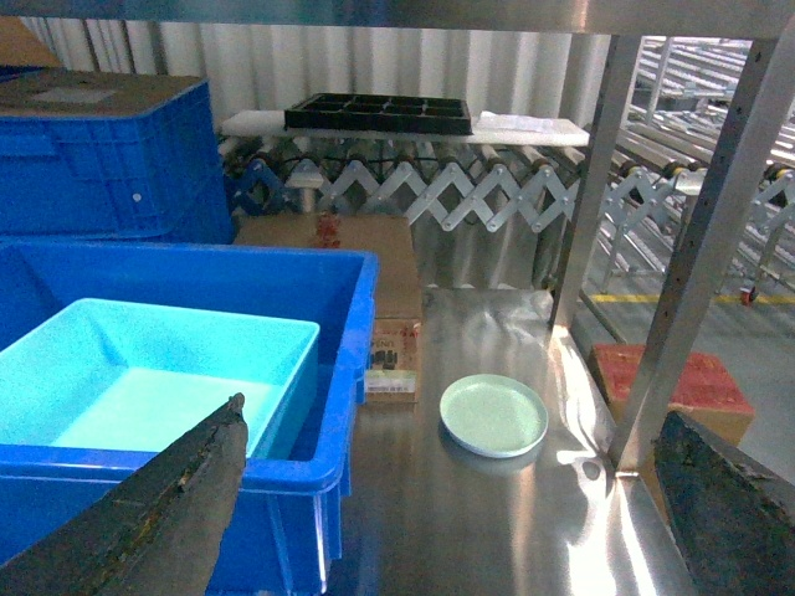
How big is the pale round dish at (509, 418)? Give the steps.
Real size ≈ 18.1 cm
Edge pixels: (440, 408), (547, 424)
Apparent size = √((547 - 440)² + (424 - 408)²) = 108 px
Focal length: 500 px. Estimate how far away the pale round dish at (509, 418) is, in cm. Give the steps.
Distance = focal length × real size / apparent size = 500 × 18.1 / 108 = 83.8 cm
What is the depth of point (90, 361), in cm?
64.0
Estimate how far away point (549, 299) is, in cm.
120.5
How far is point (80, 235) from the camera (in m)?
0.719
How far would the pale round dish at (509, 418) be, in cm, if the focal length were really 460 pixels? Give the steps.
Distance = focal length × real size / apparent size = 460 × 18.1 / 108 = 77.1 cm
